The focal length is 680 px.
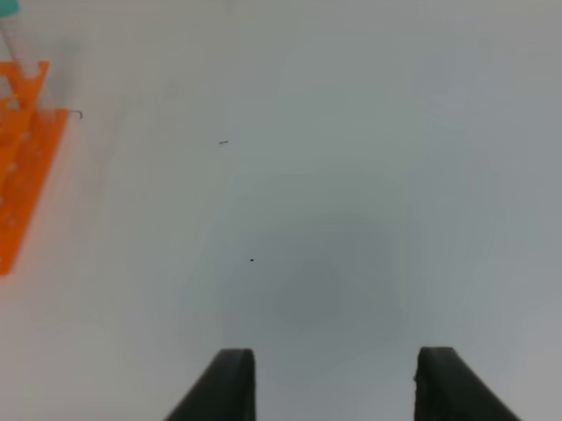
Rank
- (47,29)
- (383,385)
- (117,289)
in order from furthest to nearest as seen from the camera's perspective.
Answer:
(47,29)
(117,289)
(383,385)

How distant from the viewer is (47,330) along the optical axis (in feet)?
1.444

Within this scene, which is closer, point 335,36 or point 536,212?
point 536,212

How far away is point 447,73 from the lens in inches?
23.51

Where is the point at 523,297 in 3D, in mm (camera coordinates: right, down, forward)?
(157, 57, 435)

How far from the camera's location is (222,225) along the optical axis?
0.491m

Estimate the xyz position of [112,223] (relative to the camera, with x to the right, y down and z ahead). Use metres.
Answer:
(-0.122, 0.010, 0.499)

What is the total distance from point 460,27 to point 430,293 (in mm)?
311

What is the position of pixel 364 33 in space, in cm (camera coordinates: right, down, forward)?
(7.9, -16.7, 64.5)

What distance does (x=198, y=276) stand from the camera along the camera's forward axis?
0.462 m

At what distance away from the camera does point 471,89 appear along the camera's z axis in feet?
1.903

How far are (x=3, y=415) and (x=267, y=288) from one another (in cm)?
17.3

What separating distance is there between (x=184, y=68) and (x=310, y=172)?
0.178 metres

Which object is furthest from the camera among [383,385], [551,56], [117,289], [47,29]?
[47,29]

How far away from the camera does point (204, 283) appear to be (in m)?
0.458

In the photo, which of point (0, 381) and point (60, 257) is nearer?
point (0, 381)

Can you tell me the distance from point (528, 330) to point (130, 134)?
34.2 centimetres

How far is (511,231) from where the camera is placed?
473mm

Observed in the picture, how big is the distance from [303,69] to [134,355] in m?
0.308

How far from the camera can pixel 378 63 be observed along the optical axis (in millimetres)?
612

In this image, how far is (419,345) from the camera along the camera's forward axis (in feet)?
1.364

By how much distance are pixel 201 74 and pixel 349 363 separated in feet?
1.037

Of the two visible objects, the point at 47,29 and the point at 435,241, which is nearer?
the point at 435,241
